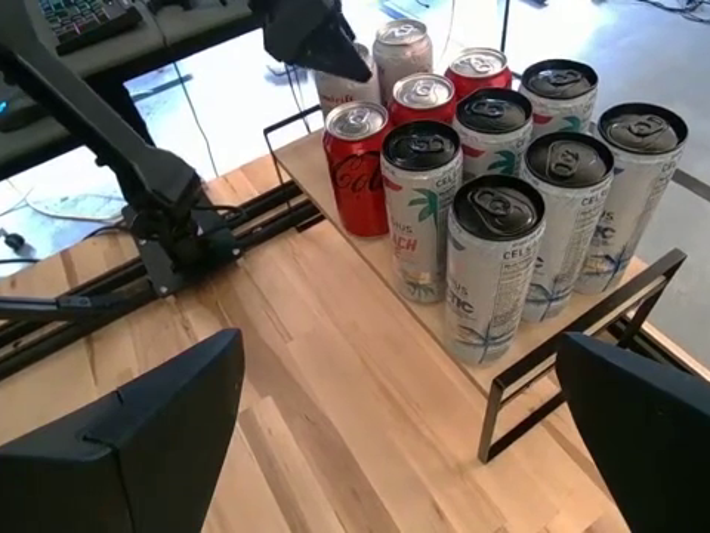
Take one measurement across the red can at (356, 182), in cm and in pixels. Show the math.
Actual size ≈ 12.8 cm
Edge pixels: (355, 102), (357, 236)
Apparent size = √((357 - 355)² + (236 - 102)²) = 134 px
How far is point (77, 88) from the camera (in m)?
0.490
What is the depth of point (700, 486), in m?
0.069
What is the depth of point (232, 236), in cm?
68.6
